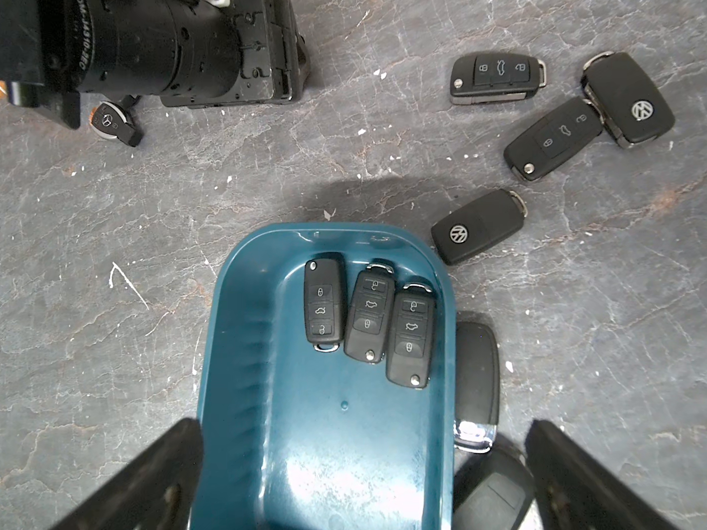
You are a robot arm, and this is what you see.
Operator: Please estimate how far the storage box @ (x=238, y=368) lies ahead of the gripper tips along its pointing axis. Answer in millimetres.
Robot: Still 124 millimetres.
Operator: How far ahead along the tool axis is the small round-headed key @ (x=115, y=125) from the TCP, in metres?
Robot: 0.310 metres from the fingertips.
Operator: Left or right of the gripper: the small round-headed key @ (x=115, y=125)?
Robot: Left, judging by the image.
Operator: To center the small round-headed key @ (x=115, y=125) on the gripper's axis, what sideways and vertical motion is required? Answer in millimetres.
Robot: It's 274 millimetres left and 33 millimetres up in the gripper's frame.
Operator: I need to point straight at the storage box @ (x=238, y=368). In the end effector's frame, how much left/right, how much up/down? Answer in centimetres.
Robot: The sideways and vertical offset from the gripper's axis to the storage box @ (x=238, y=368) is 10.0 centimetres left and 10.5 centimetres down.
